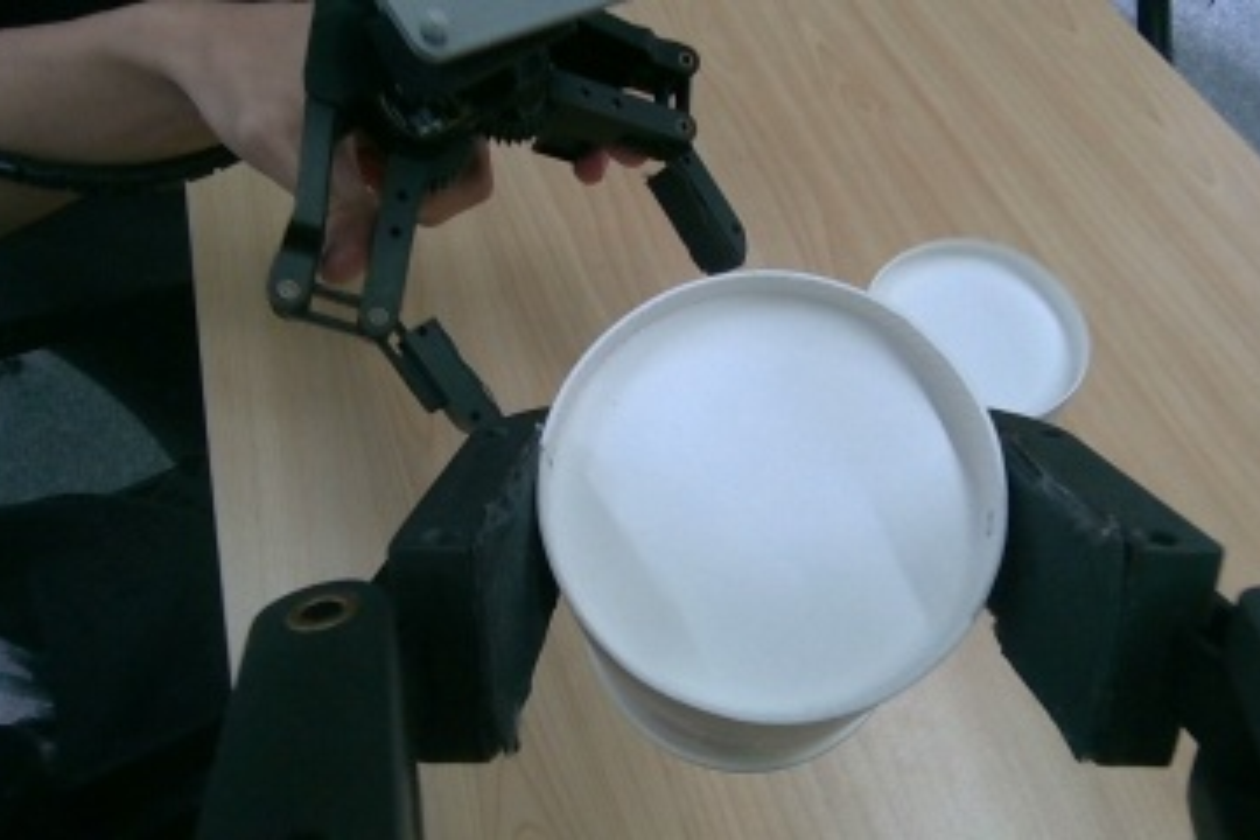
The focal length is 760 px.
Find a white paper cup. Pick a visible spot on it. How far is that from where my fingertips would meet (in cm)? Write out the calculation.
Where the fingertips would meet: pixel (755, 463), depth ≈ 11.2 cm
White paper cup: pixel (771, 484), depth ≈ 8.5 cm
Ahead = object depth − fingertip depth = 8.5 − 11.2 = -2.7 cm
Right of the fingertips ≈ 0.0 cm
Down from the fingertips ≈ 0.1 cm
Straight-line distance = √(ahead² + right² + down²) = √((-2.7)² + 0.0² + 0.1²) = 2.7 cm
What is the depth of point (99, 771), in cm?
31.9
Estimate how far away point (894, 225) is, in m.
0.423
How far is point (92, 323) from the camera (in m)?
0.430
